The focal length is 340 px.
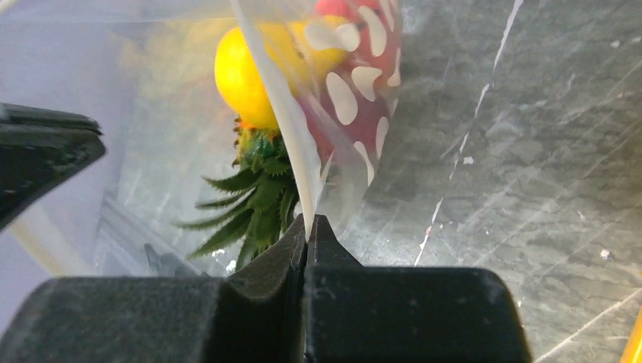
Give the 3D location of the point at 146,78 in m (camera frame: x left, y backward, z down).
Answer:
(0.274, -0.527, -0.162)

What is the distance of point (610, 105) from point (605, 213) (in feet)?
0.246

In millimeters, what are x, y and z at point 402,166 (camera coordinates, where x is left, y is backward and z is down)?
(-75, -306, -13)

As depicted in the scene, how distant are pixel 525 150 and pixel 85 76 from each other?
59.5cm

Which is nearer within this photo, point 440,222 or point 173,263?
point 440,222

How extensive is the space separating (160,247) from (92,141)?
0.437 m

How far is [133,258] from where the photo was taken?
0.549 meters

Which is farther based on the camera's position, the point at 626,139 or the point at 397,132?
the point at 397,132

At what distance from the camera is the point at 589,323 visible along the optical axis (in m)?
0.234

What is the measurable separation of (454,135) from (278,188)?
16.4 centimetres

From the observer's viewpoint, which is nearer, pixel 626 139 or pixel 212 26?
pixel 626 139

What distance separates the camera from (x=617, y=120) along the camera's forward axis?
0.732 feet

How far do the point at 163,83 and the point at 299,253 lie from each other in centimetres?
49.3

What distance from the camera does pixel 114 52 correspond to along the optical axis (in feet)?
1.708

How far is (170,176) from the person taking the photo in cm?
49.8

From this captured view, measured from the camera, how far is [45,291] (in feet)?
0.107

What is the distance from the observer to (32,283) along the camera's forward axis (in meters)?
0.551

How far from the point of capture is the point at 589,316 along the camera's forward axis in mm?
234

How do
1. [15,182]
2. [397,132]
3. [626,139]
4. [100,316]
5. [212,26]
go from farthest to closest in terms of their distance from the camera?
[212,26], [397,132], [626,139], [15,182], [100,316]

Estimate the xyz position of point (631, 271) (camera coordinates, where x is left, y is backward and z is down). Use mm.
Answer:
(-210, -221, 61)

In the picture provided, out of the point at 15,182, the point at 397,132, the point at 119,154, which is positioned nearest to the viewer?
the point at 15,182

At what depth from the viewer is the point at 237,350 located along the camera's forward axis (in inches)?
1.58

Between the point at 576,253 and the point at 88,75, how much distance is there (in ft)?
2.114
